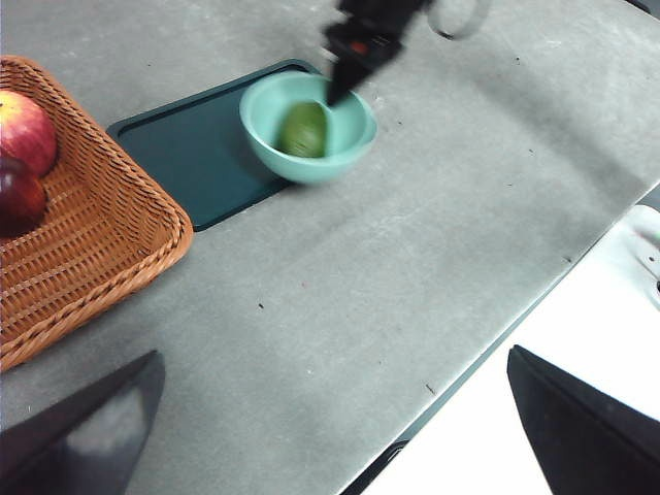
> between the bowl located at (308, 165) and point (642, 160) which is further from camera
Point (642, 160).
> between point (285, 292) and point (479, 226) which is further from camera
Point (479, 226).
> between point (200, 341) and the avocado located at (304, 129) which is further from camera
The avocado located at (304, 129).
> between point (377, 405) and the tray located at (197, 165) which is further from camera
The tray located at (197, 165).
> Distance of point (509, 288) from the lens?
462 millimeters.
> What distance separates point (626, 396) from the camera?
415 millimeters.
